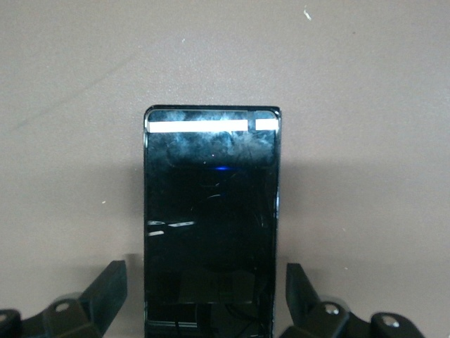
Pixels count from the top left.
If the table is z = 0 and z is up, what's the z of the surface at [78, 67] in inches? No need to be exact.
0
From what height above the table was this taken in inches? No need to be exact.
6
